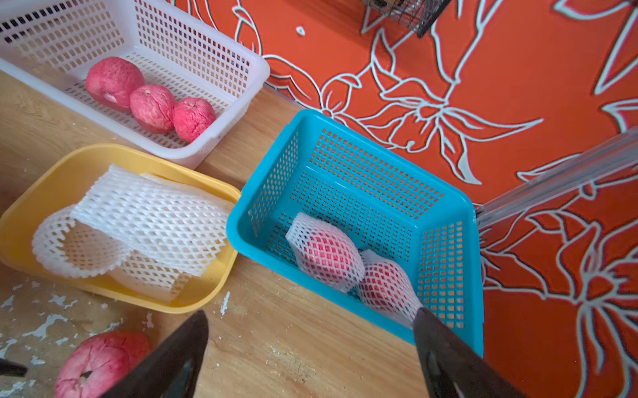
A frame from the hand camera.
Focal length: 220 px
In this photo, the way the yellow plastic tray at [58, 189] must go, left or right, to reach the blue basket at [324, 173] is right.
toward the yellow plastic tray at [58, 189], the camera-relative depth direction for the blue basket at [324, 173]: closer
